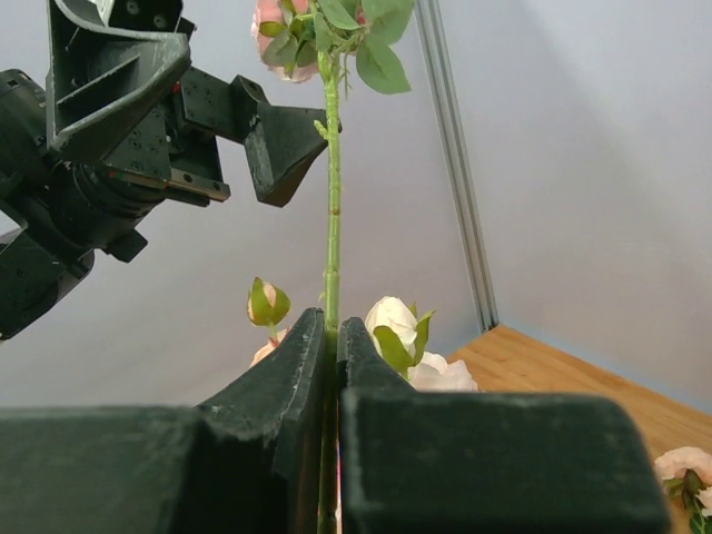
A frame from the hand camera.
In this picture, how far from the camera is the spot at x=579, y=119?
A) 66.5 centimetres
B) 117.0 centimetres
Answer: A
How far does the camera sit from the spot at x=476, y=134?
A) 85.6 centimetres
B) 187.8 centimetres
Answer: A
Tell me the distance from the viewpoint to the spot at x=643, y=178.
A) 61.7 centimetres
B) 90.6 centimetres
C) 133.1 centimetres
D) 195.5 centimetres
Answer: A
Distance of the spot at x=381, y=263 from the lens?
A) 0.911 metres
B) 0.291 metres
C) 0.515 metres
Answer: A
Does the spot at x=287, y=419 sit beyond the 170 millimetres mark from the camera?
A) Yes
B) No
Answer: B
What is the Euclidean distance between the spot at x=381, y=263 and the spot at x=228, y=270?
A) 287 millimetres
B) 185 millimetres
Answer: A
